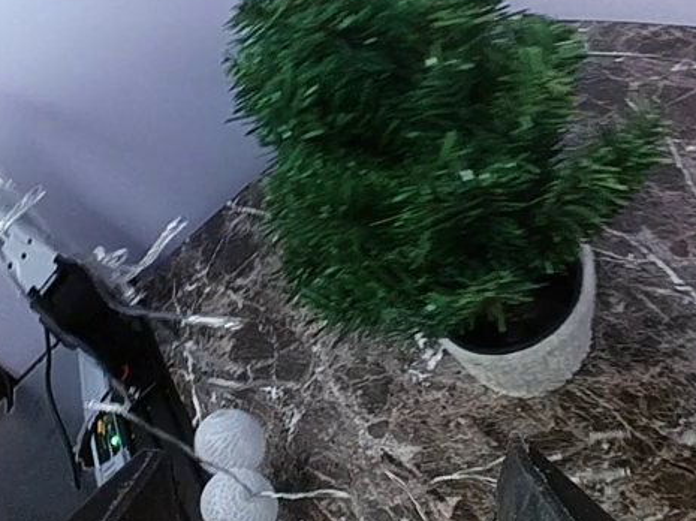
Would the white ball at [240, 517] sit on the left once the photo is rotated through 180 degrees? Answer in JSON. -> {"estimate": "no"}
If the wrist camera were remounted upside down, on which side of the gripper would the white ball show up in its photos, left or right? Answer in JSON. -> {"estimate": "right"}
